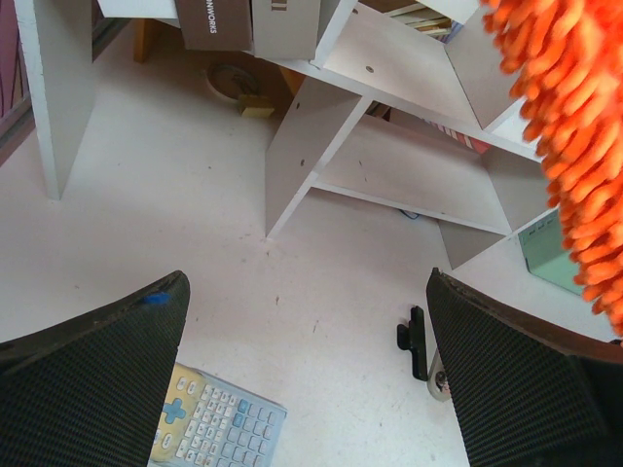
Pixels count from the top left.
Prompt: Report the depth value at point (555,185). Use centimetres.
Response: 21.1 cm.

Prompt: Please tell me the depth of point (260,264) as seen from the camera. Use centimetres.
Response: I'd say 47.4 cm.

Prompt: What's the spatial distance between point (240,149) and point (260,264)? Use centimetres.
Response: approx 18.8 cm

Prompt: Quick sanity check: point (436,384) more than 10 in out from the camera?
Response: yes

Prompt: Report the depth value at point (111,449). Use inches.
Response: The depth is 3.6 in.

